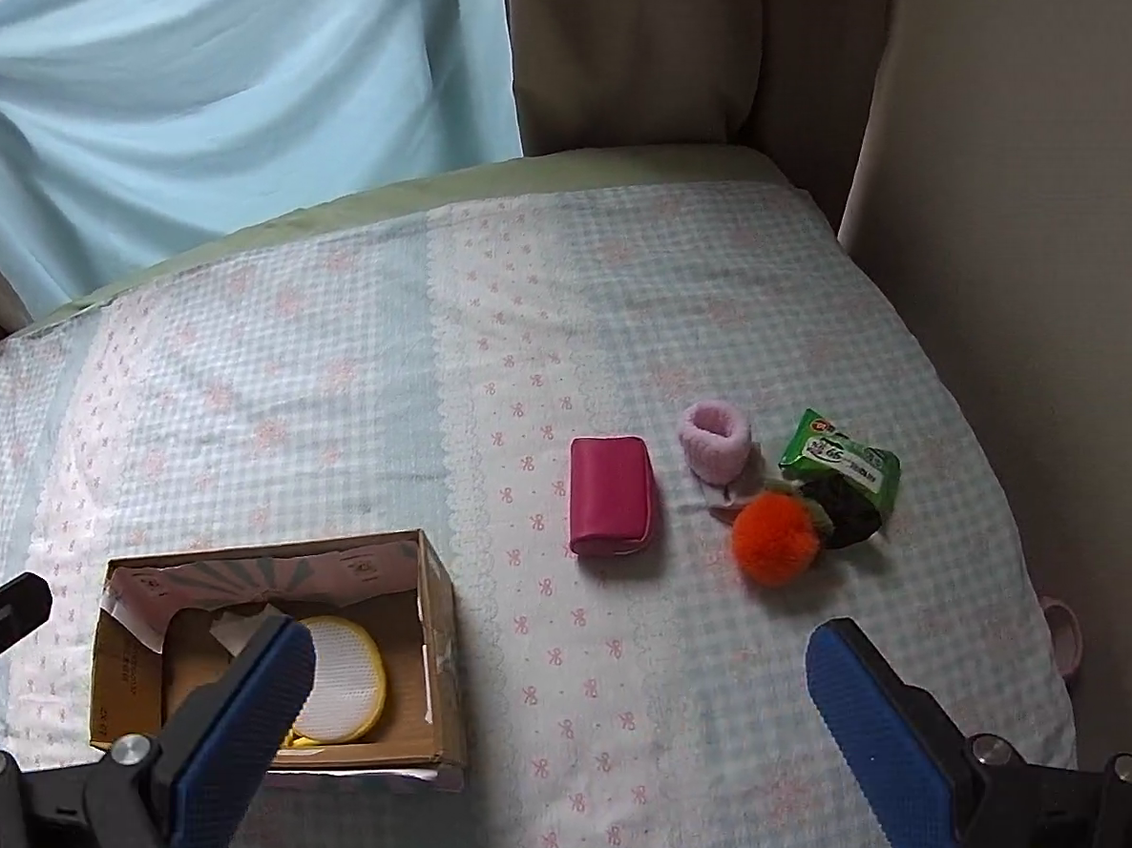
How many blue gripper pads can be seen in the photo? There are two blue gripper pads.
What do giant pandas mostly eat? Giant pandas mostly eat bamboo.
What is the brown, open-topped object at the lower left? It is an open cardboard box.
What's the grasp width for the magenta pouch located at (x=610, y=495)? Around 7.6 cm
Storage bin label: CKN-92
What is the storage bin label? The storage bin label is CKN-92.
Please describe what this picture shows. A gripper with blue pads reaches over a bed with a checked and floral cover, where a dark pink pouch, a fuzzy pink ring, a fluffy orange ball, a green packet and an open cardboard box are lying.
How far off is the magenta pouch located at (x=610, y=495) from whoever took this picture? Around 48.1 cm
